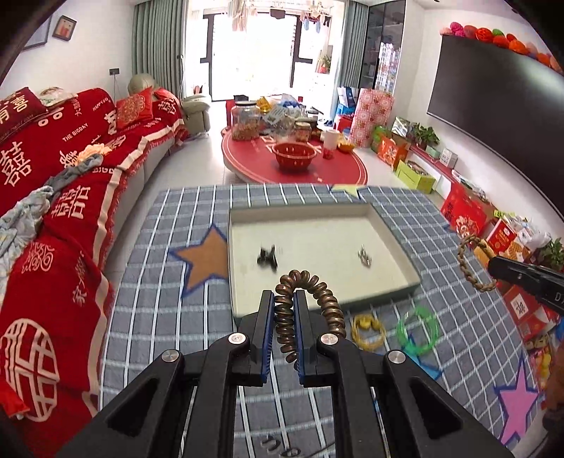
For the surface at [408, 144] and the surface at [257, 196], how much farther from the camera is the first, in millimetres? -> 1434 millimetres behind.
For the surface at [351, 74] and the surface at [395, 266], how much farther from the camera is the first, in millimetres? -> 2118 millimetres behind.
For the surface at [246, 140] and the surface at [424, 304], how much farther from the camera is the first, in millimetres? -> 775 millimetres behind.
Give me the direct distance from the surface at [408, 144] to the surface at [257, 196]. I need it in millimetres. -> roughly 2208 millimetres
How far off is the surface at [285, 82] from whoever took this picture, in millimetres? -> Looks like 3683 millimetres.
